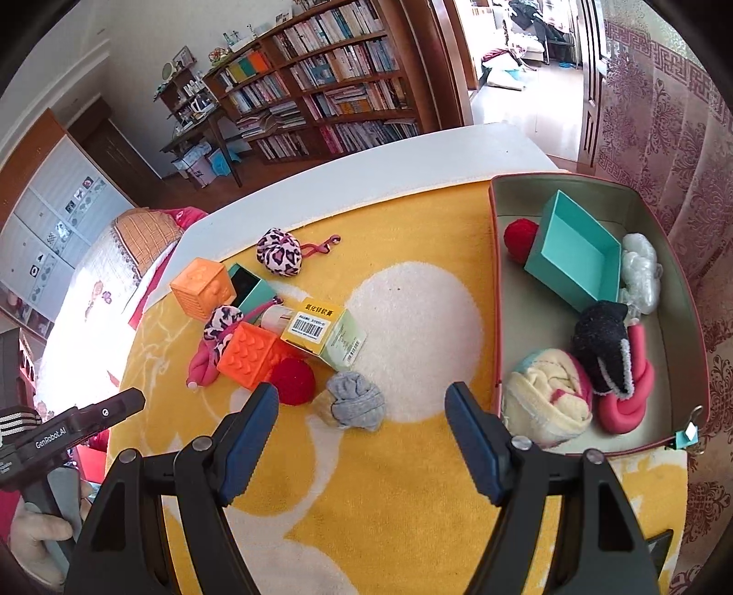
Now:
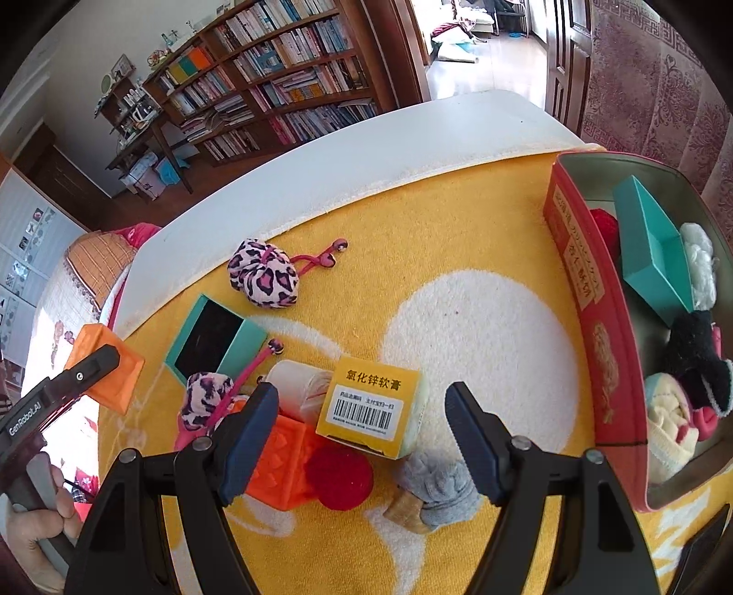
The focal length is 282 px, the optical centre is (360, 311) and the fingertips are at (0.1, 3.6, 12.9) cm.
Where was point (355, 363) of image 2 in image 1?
[312, 301]
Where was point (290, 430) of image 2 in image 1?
[266, 337]
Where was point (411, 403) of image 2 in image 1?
[335, 324]
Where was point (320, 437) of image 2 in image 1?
[282, 342]
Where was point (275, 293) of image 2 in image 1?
[283, 264]
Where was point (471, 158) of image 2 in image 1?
[446, 181]
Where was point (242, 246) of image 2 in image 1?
[268, 232]
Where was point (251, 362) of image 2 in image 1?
[259, 306]
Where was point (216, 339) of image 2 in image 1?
[239, 291]
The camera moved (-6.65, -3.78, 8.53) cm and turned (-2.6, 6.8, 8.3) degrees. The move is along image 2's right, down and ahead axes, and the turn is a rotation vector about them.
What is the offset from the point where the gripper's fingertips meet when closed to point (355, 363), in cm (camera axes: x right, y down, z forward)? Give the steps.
Same point in image 1: (312, 301)
Lens distortion: small
Corrected for the turn = (312, 301) rotated by (2.6, -6.8, -8.3) degrees = (275, 297)
Shift in x = 275 - 355 = -80 px
Pixels from centre = 275 - 360 = -85 px
Depth = (focal length · move right - pixels from centre · move ahead) / shift = (282 · (-6.65) - (-85) · 8.53) / (-80) = (-1875.3 - (-725.05)) / (-80) = -1150.25 / (-80) = 14.4 cm
Right of the camera = (x - centre x) · depth / focal length = (355 - 360) · 14.4 / 282 = -0.3 cm
Down from the camera = (y - centre y) · depth / focal length = (363 - 311) · 14.4 / 282 = 2.7 cm
From the fingertips = (right, down, depth) - fingertips = (-0.3, 2.7, 14.4) - (0.1, 3.6, 12.9) = (-0.4, -0.9, 1.5) cm
Between the fingers? no
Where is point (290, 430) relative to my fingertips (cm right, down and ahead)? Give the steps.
Same point in image 1: (266, 337)
Lens distortion: too large to triangulate
Estimated depth ≈ 13.7 cm
Right of the camera ≈ -3.7 cm
Down from the camera ≈ 6.3 cm
From the fingertips = (right, down, depth) - fingertips = (-3.7, 6.3, 13.7) - (0.1, 3.6, 12.9) = (-3.8, 2.7, 0.8) cm
Between the fingers? no
